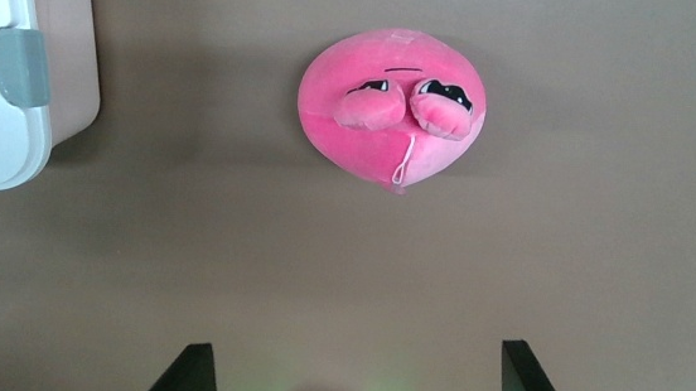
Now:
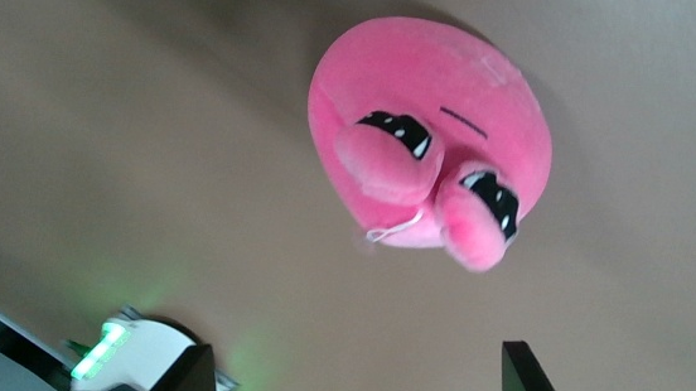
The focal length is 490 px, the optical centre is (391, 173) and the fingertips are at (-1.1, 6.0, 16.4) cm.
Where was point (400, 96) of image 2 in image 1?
[357, 80]
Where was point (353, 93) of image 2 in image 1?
[329, 99]
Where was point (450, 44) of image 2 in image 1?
[368, 37]
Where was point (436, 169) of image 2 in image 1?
[401, 94]
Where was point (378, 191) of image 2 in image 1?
[375, 118]
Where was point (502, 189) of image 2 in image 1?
[447, 86]
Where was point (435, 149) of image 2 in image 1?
[393, 83]
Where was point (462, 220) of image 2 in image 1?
[432, 109]
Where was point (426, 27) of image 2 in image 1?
[347, 40]
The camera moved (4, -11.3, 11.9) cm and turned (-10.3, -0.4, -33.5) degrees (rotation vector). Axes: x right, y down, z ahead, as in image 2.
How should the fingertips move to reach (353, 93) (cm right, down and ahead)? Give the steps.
In image 1: (329, 99)
Lens distortion: small
Corrected for the turn = (329, 99) rotated by (10.3, 0.4, 33.5) degrees = (409, -12)
Disparity in y = -12 − 93 = -105 px
Pixels from centre = -12 − 173 = -185 px
Depth = (focal length × move down − pixels from centre × move ahead) / disparity = (490 × (-11.3) − (-185) × 11.9) / (-105) = (-5537 − (-2201.5)) / (-105) = -3335.5 / (-105) = 31.8 cm
Right of the camera = (x − centre x) × depth / focal length = (353 − 391) × 31.8 / 490 = -2.5 cm
Down from the camera = (y − centre y) × depth / focal length = (93 − 173) × 31.8 / 490 = -5.2 cm
From the fingertips = (right, down, depth) − fingertips = (-2.5, -5.2, 31.8) − (-1.1, 6.0, 16.4) = (-1.4, -11.2, 15.4) cm
Between the fingers? no
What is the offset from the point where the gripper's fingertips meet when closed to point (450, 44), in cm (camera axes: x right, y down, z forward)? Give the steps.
In image 1: (368, 37)
Lens distortion: small
Corrected for the turn = (368, 37) rotated by (10.3, 0.4, 33.5) degrees = (480, -47)
Disparity in y = -47 − 44 = -91 px
Pixels from centre = -47 − 173 = -220 px
Depth = (focal length × move down − pixels from centre × move ahead) / disparity = (490 × (-11.3) − (-220) × 11.9) / (-91) = (-5537 − (-2618)) / (-91) = -2919 / (-91) = 32.1 cm
Right of the camera = (x − centre x) × depth / focal length = (450 − 391) × 32.1 / 490 = 3.9 cm
Down from the camera = (y − centre y) × depth / focal length = (44 − 173) × 32.1 / 490 = -8.5 cm
From the fingertips = (right, down, depth) − fingertips = (3.9, -8.5, 32.1) − (-1.1, 6.0, 16.4) = (5.0, -14.5, 15.7) cm
Between the fingers? no
